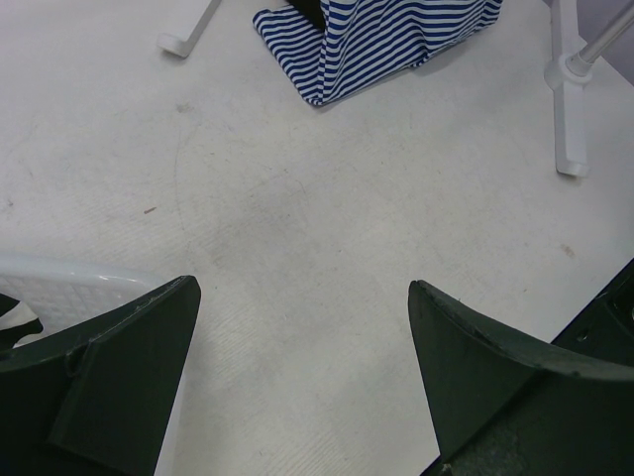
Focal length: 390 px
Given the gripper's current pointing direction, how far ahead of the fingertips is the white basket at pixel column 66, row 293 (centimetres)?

Still 6.2 centimetres.

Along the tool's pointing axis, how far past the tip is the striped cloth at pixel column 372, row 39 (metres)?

The striped cloth at pixel column 372, row 39: 0.390 metres.

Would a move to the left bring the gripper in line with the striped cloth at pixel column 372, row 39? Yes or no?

No.

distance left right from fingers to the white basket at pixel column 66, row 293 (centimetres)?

From here, 17.2 centimetres left.

